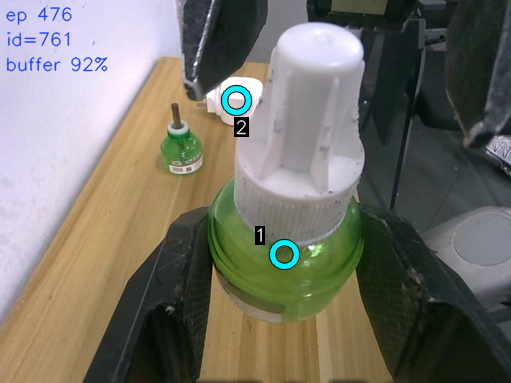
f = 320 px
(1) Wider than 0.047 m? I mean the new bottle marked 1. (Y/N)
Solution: N
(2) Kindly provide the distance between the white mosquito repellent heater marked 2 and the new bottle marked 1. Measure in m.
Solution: 0.344 m
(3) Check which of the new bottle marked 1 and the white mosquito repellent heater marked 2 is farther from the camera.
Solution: the white mosquito repellent heater
